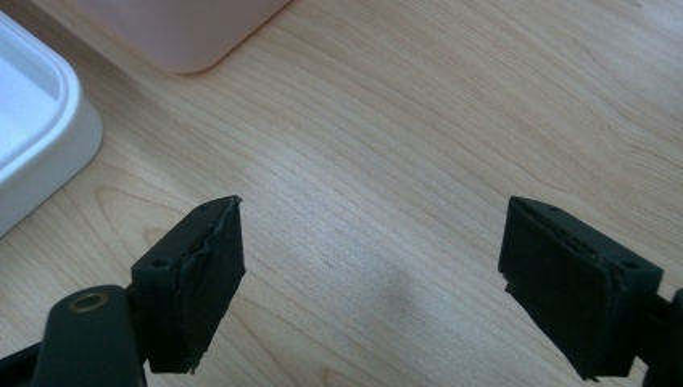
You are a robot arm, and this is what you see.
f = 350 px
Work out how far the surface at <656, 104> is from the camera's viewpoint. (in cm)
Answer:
19.3 cm
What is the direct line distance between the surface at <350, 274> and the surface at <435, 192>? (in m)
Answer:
0.055 m
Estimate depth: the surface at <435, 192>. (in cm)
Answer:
16.0 cm
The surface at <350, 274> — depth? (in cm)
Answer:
14.4 cm
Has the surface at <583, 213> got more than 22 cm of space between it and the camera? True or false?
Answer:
False
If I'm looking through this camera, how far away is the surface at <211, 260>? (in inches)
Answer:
3.0 in
